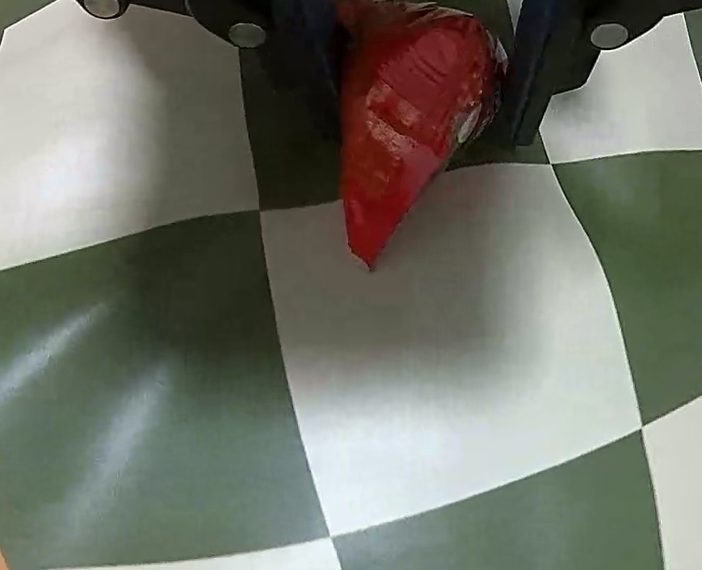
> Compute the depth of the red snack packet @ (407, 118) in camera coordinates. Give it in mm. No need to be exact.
93 mm
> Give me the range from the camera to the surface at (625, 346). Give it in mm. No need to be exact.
115 mm
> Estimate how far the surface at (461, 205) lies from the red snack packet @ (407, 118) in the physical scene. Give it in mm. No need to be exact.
32 mm
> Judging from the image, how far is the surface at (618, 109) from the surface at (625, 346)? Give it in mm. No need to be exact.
74 mm
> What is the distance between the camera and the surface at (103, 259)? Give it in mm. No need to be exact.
106 mm
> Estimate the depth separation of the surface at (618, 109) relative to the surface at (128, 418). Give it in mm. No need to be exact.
34 mm
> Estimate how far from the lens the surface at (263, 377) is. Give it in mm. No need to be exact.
105 mm
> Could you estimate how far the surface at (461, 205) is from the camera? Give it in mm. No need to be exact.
117 mm
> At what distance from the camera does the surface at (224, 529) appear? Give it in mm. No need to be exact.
97 mm
